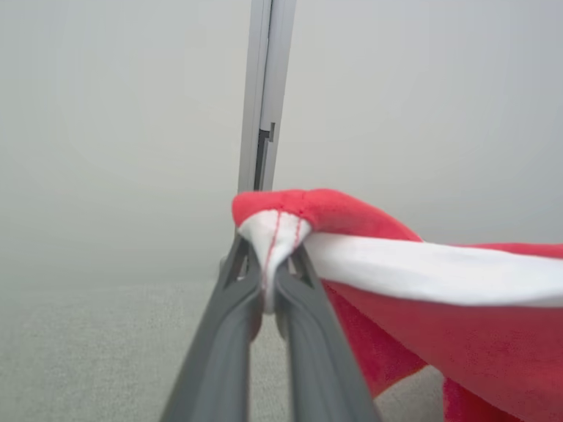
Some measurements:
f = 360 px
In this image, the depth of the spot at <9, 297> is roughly 35 centimetres.
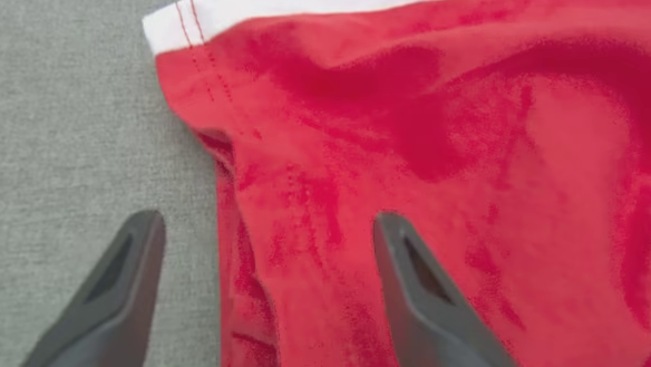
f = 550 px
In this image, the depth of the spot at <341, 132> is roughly 15 centimetres.
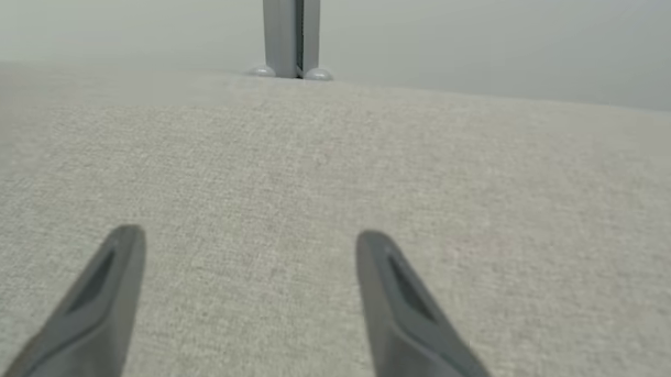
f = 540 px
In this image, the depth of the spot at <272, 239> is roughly 20 centimetres.
